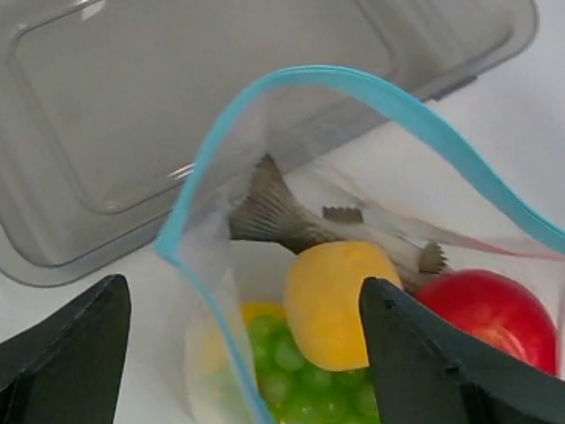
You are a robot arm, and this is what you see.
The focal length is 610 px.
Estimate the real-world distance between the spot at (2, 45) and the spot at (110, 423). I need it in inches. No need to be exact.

18

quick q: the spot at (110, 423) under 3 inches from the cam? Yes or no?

no

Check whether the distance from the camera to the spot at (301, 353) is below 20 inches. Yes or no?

yes

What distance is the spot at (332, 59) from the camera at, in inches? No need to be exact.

21

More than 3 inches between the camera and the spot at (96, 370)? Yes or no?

yes

